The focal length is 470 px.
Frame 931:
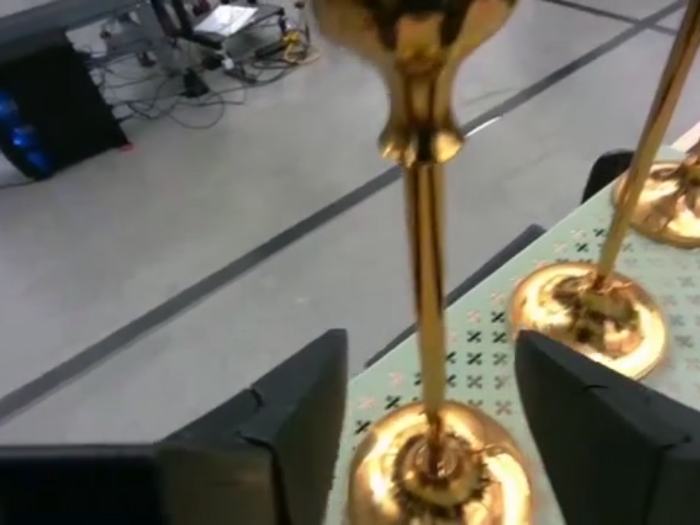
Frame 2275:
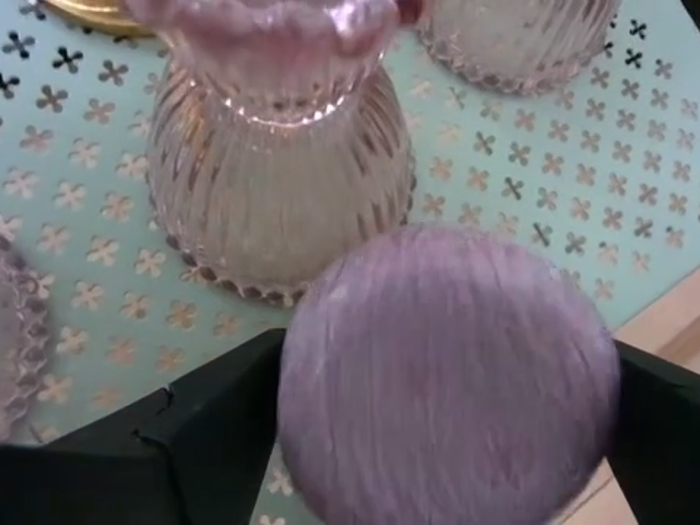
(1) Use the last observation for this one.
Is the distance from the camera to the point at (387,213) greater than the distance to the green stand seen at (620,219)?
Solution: No
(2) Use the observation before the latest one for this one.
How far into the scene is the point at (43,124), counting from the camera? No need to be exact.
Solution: 2.1 meters
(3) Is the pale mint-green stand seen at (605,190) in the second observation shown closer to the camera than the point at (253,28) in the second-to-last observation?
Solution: Yes
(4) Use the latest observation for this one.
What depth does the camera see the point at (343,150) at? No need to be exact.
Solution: 0.1 meters
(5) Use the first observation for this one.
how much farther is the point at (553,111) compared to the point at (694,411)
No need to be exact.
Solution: 1.9 meters
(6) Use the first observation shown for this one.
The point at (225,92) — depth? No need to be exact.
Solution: 2.5 meters
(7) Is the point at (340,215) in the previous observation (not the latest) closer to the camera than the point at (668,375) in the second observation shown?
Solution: No
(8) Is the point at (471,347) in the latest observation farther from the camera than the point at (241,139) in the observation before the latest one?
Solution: No
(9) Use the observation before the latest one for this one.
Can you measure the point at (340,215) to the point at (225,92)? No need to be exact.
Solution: 1.2 meters
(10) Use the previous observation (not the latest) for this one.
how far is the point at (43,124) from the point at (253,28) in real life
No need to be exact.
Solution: 1.3 meters
